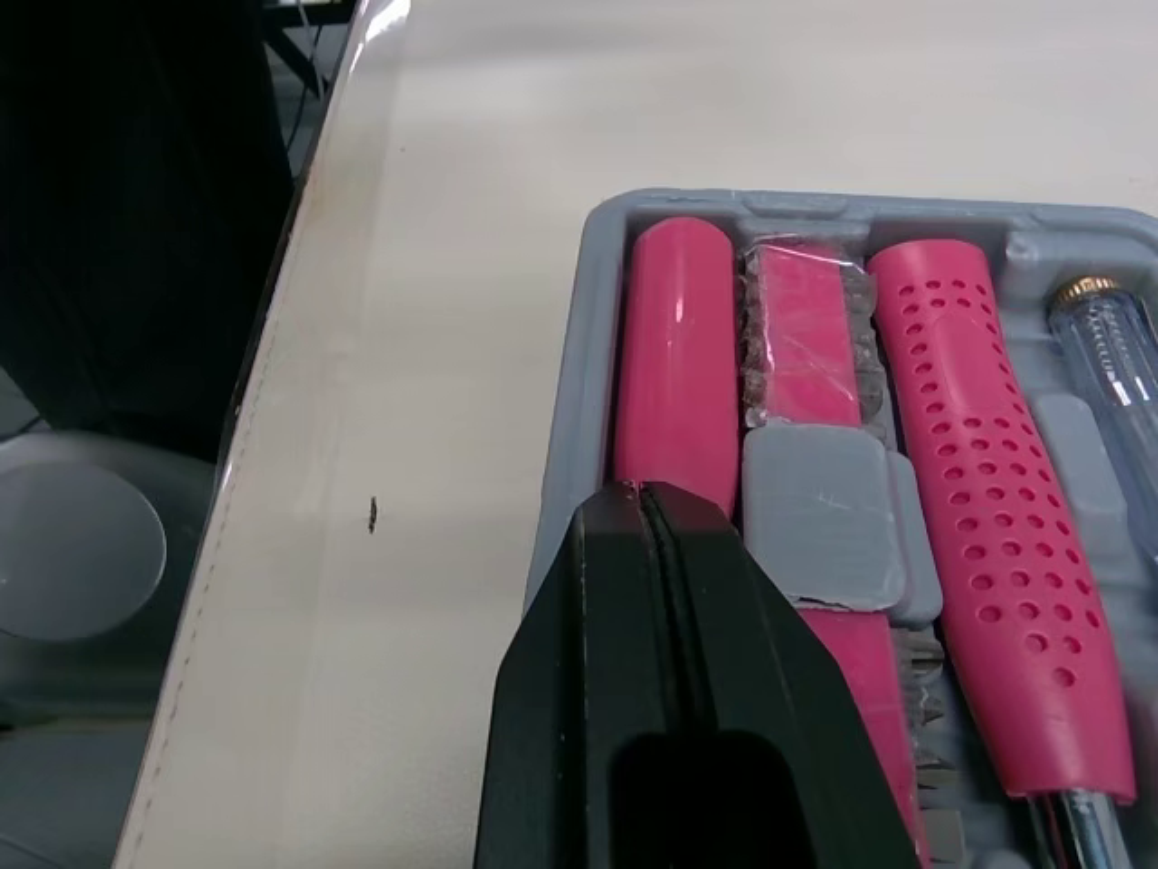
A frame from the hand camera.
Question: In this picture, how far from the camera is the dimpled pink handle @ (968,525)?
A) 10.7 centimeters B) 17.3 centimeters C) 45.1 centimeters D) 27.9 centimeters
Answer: A

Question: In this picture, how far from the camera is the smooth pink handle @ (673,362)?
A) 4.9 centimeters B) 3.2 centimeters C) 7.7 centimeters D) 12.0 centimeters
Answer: D

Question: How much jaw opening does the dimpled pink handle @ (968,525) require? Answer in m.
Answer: 0.021 meters

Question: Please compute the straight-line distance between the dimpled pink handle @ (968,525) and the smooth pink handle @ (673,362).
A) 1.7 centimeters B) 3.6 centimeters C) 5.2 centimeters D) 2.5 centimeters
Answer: C

